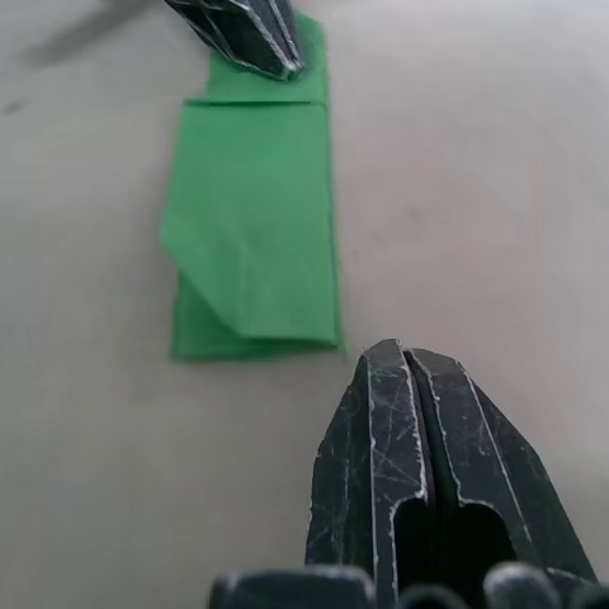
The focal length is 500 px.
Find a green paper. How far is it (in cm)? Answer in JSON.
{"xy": [246, 227], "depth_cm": 11.4}
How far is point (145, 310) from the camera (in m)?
0.105
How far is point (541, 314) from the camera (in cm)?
10.6
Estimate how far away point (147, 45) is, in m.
0.146
